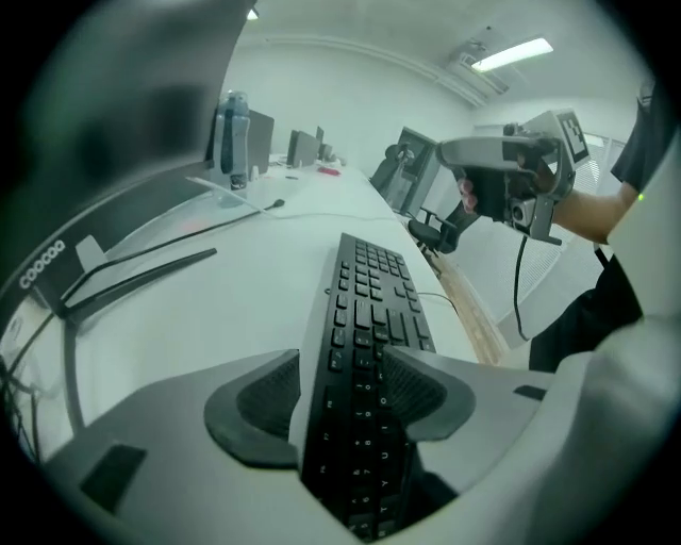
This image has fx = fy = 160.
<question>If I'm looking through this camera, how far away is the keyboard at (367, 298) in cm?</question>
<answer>18.3</answer>
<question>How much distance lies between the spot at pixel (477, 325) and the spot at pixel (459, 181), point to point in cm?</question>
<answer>197.2</answer>
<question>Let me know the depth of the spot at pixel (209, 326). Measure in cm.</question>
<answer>12.8</answer>
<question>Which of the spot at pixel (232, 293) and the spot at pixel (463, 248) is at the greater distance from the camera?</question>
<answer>spot at pixel (463, 248)</answer>
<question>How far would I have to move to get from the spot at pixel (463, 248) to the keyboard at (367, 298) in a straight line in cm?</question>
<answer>266.9</answer>
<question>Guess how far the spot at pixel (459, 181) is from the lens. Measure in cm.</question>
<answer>14.9</answer>
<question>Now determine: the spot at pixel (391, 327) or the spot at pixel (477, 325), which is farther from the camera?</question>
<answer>spot at pixel (477, 325)</answer>
